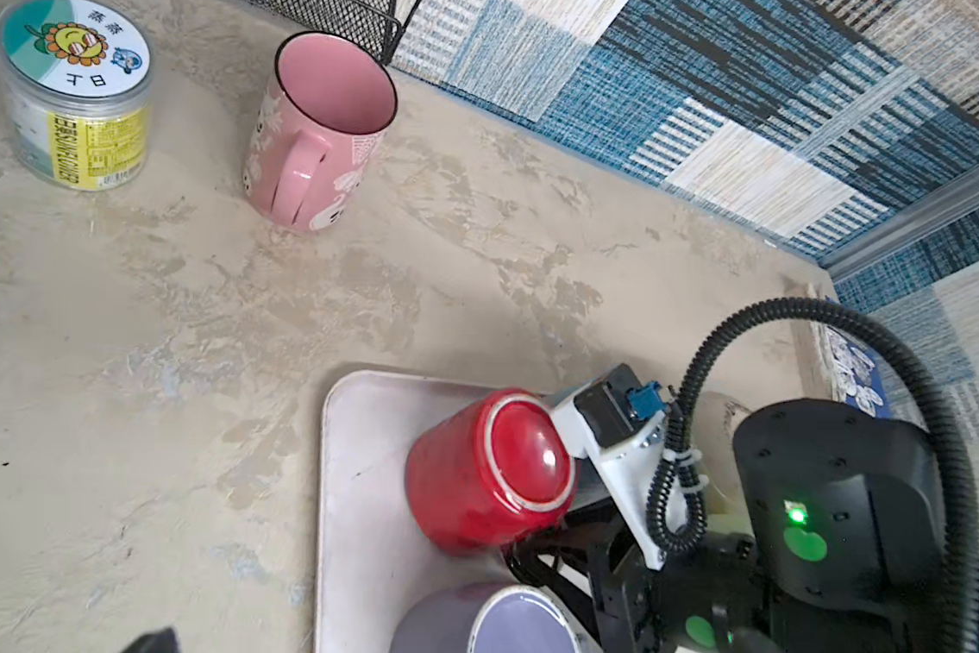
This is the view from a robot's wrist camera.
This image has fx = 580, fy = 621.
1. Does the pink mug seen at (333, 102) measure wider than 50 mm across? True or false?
true
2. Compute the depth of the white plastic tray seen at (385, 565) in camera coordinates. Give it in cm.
37.5 cm
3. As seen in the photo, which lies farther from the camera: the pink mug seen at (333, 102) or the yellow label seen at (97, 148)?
the pink mug
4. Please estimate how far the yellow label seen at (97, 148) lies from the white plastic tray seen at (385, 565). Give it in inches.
12.2 in
